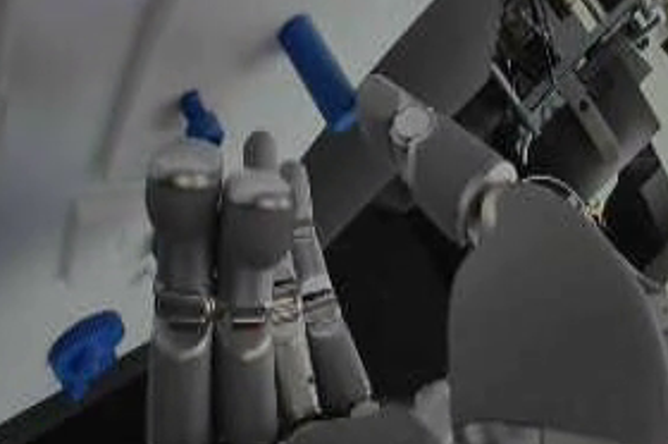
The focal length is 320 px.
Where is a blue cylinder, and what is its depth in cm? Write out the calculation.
Pixel: (323, 77)
Edges: (290, 19), (350, 125)
Apparent size = √((350 - 290)² + (125 - 19)²) = 122 px
Physical size ≈ 4.6 cm
Depth = focal length · physical size / apparent size = 320 · 4.6 / 122 = 12.1 cm
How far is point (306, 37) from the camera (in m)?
0.119
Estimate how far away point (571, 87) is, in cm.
101.3
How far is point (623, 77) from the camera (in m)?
1.033
